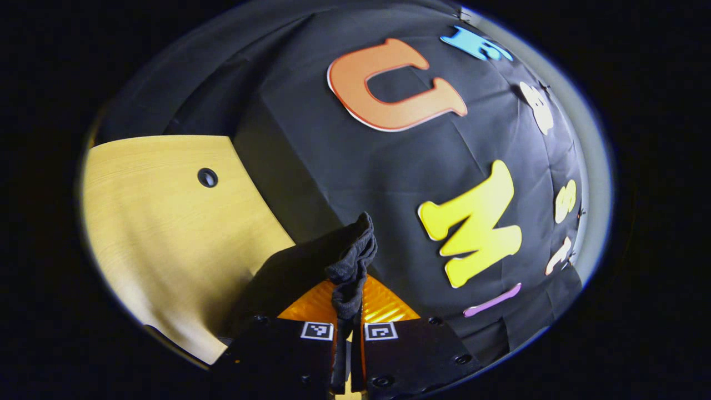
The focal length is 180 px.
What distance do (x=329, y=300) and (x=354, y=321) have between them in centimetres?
2.6

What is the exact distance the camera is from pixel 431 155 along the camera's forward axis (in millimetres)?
358

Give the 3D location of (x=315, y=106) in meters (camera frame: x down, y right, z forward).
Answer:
(-0.249, -0.089, 0.337)

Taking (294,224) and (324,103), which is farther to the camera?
(294,224)

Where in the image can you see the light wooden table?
(161, 222)

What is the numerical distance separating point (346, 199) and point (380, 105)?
0.252 metres

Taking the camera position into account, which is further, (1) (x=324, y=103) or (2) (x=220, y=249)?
(1) (x=324, y=103)

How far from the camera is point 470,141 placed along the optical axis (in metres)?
0.339

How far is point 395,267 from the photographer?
44.0 cm

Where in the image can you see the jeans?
(350,267)

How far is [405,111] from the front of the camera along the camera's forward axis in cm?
33.4

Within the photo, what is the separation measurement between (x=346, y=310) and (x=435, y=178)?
369 millimetres

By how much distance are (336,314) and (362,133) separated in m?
0.366

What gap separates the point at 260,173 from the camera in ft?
1.386

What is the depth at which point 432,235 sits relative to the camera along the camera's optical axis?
0.408 meters

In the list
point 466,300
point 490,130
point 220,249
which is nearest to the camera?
point 220,249

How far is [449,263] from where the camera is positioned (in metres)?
0.423

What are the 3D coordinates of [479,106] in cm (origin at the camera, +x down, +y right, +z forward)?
(-28.5, 32.2, 30.7)

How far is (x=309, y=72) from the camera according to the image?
308mm
